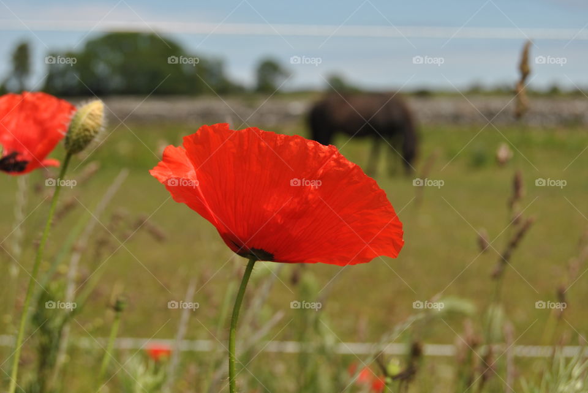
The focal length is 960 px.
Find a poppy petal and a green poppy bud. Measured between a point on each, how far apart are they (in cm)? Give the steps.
Poppy petal: at (281, 197), depth ≈ 28.8 cm
Green poppy bud: at (84, 126), depth ≈ 30.0 cm
Offset in the image plane ≈ 6.5 cm
Depth offset = 30.0 - 28.8 = 1.2 cm
Straight-line distance = sqrt(offset in the image plane^2 + depth offset^2) = sqrt(6.5^2 + 1.2^2) = 6.6 cm
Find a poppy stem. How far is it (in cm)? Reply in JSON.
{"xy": [234, 324], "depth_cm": 28.1}
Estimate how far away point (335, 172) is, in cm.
28.8
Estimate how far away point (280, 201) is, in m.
0.29
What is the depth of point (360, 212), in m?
0.29
